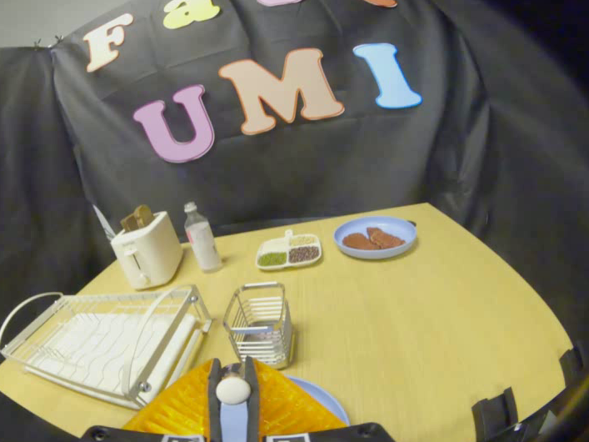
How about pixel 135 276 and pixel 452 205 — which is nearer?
pixel 135 276

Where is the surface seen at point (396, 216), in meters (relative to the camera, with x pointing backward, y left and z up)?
(-0.796, -0.312, 0.024)

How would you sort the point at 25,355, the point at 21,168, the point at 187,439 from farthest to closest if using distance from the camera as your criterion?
the point at 21,168, the point at 25,355, the point at 187,439

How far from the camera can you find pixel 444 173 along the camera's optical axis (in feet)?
2.840

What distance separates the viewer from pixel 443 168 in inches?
33.82

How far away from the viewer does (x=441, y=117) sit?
30.85 inches

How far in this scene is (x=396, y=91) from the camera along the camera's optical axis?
2.553 feet

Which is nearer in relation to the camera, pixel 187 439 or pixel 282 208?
pixel 187 439

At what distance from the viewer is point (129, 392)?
0.199m

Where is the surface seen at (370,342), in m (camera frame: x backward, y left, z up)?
(-0.347, -0.118, -0.191)

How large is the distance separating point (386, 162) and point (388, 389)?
0.785 m

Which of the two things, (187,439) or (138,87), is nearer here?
(187,439)

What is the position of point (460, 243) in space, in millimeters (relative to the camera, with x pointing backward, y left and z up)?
(-562, -400, -42)

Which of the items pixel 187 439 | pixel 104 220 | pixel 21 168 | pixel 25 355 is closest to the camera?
pixel 187 439

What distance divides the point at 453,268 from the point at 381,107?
24.52 inches

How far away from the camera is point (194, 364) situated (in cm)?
34.0

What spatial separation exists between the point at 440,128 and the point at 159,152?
100.3 cm

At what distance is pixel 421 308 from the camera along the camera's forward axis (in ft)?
1.290

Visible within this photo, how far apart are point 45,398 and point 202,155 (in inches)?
36.02

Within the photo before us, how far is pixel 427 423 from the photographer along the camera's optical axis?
18.9 cm

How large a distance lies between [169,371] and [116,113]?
1.032 m

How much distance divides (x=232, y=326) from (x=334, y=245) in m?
0.379

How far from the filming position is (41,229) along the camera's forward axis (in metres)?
0.690
